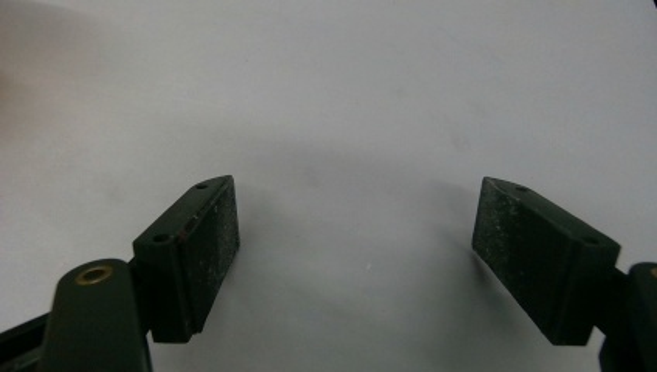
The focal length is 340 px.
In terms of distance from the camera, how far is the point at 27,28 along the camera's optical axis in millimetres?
143

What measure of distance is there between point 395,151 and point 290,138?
0.128 ft

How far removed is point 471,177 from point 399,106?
39mm

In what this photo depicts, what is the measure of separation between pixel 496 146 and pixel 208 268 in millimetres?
111

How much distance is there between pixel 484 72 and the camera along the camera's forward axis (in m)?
0.146

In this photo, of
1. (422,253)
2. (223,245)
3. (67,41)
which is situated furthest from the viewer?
(67,41)

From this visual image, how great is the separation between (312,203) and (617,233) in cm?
10.5

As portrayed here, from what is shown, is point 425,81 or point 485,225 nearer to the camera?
point 485,225

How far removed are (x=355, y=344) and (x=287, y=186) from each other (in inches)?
2.10

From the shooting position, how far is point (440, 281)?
0.103 metres

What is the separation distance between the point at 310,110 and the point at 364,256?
0.060 meters

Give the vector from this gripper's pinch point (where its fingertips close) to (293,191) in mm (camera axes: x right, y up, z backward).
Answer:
(-20, 5, -2)

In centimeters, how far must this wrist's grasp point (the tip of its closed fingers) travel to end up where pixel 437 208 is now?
2.8

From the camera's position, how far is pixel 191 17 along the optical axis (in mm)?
152

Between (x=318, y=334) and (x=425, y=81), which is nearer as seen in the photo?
(x=318, y=334)

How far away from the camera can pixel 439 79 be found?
0.142 m

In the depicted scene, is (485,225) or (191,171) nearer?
(485,225)

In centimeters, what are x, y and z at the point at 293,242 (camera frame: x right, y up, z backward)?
(-1.1, -1.8, -10.5)

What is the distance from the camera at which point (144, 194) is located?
0.110 m

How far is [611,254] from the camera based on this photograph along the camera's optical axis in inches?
2.37

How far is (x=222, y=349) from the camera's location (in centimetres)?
9.0

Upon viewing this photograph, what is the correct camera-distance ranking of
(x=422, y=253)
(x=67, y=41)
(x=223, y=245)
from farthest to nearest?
(x=67, y=41), (x=422, y=253), (x=223, y=245)

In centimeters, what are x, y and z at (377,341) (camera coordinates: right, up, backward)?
(1.4, -4.4, -9.4)

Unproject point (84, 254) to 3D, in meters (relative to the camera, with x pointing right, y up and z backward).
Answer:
(-0.073, -0.021, -0.100)

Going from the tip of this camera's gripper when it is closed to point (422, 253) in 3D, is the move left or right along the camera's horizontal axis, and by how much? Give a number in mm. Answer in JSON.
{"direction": "right", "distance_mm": 21}

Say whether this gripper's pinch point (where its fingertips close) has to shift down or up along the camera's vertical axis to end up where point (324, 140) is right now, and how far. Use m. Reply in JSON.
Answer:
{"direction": "up", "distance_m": 0.023}

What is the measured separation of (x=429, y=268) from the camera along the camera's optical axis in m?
0.104
